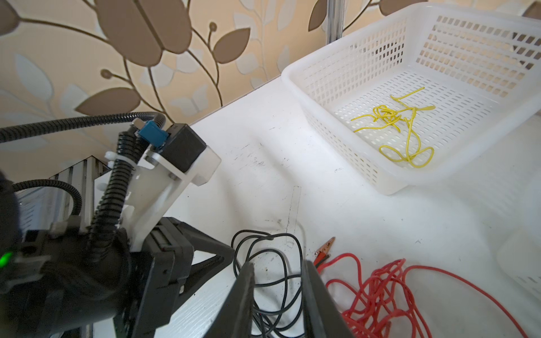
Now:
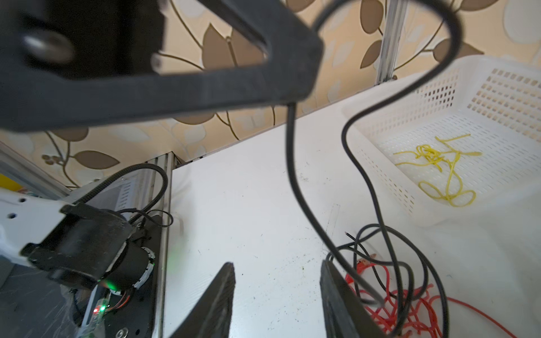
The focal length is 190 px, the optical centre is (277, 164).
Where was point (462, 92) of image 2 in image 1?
[410, 46]
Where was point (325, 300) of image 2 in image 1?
on the gripper
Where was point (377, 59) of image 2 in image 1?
[325, 19]
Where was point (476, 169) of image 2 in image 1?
[431, 124]
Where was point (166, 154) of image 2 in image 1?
[85, 160]
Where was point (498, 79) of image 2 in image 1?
[442, 27]
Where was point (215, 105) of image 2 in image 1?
moved
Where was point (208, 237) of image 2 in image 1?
hidden
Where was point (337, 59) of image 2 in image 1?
[282, 21]
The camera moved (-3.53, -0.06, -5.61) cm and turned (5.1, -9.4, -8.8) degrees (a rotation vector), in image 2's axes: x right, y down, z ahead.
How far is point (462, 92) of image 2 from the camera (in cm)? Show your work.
Same point in image 1: (410, 46)
Lens distortion: small, but non-square pixels can throw off triangulation
Estimated depth ≈ 42.2 cm
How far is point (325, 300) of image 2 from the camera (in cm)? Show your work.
Same point in image 1: it moves with the camera, so can't triangulate
Estimated depth ≈ 8.4 cm
